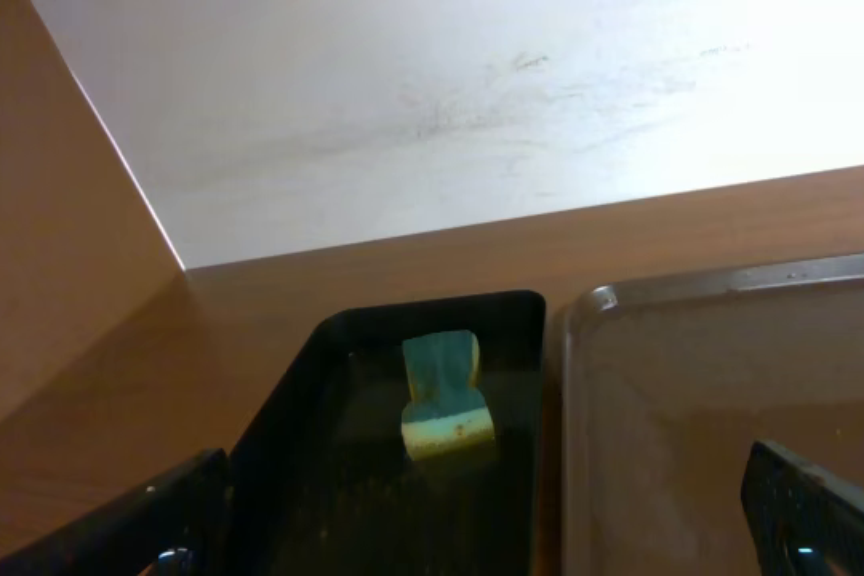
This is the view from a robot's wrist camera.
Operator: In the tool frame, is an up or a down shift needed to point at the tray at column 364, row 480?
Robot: down
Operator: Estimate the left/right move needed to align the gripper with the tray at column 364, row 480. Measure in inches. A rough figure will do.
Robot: 3 in left
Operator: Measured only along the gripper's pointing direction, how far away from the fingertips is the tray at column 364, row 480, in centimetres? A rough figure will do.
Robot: around 17 cm
